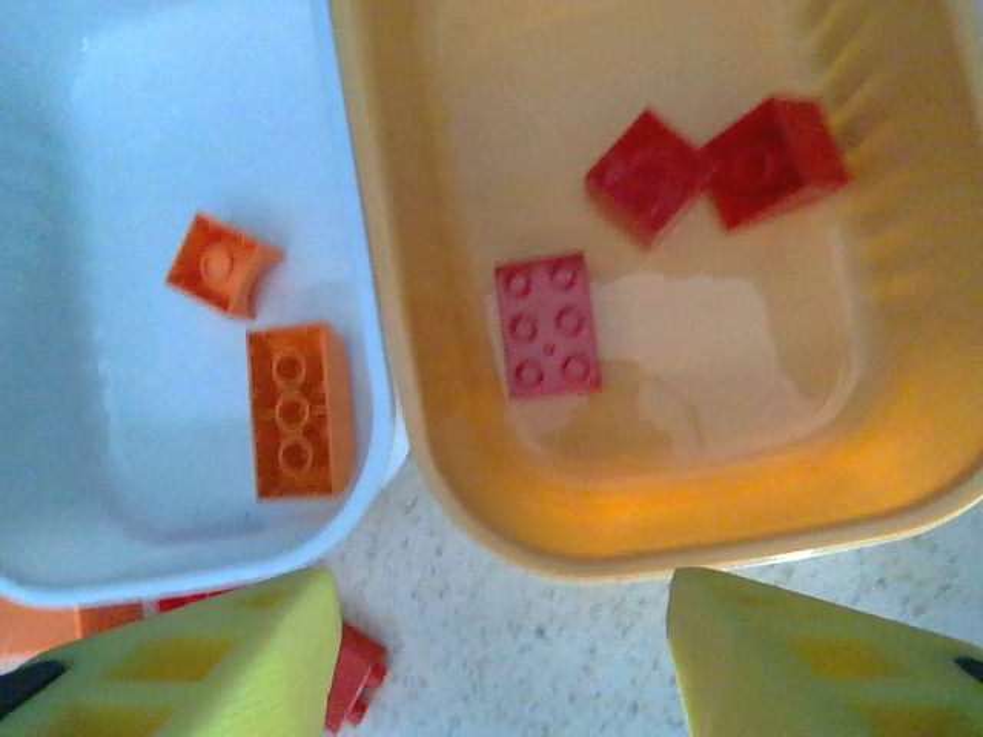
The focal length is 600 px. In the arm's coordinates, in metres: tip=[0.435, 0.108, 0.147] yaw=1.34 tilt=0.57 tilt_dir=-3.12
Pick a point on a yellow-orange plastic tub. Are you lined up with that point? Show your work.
Yellow-orange plastic tub: at (461, 505)
Where the gripper would land: (550, 513)
Offset right in the image ≈ -0.022 m
Offset up in the image ≈ 0.006 m
Image right, in the arm's axes = (cos(yaw), sin(yaw)) = (cos(1.34), sin(1.34)) = (0.229, 0.973)
Image up, in the arm's axes = (-sin(yaw), cos(yaw)) = (-0.973, 0.229)
Move = offset right · image right + offset up · image up = -0.022 · (0.229, 0.973) + 0.006 · (-0.973, 0.229) = (-0.011, -0.020) m
New position = tip + move = (0.435, 0.108) + (-0.011, -0.020) = (0.424, 0.088) m
Distance to move = √((-0.011)² + (-0.020)²) = 0.023 m
Lined up (within 0.02 m)? 0.023 ≥ 0.02, so no
